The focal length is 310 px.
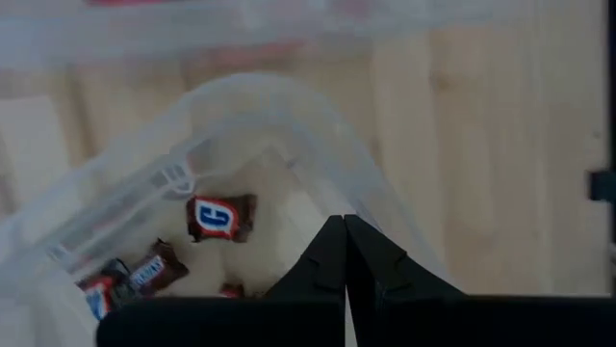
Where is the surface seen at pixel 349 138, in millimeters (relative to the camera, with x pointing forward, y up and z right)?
(242, 29, 31)

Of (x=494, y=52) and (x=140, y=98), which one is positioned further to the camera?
(x=494, y=52)

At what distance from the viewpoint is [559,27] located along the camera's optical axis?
246 mm

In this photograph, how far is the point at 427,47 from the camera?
0.238m

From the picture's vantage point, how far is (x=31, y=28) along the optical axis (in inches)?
8.31

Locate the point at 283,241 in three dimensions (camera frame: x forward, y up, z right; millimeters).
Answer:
(248, -52, -21)

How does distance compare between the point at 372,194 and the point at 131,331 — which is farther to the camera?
the point at 372,194

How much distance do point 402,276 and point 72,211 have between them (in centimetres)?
25.7

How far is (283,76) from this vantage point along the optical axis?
231mm

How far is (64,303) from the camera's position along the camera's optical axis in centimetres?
23.8

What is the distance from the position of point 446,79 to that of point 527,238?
0.512 ft

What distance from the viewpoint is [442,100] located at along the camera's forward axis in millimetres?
245

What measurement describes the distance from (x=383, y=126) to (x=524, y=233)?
0.516 feet

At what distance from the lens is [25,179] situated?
22.4 centimetres

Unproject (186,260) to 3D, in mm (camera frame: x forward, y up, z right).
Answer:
(242, -66, -97)

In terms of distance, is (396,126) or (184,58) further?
(396,126)

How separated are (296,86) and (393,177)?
104mm

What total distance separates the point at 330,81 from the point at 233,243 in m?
0.145

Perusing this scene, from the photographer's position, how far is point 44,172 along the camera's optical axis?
0.735 feet

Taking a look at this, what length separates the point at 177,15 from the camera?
0.219 m

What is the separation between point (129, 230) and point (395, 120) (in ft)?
0.725
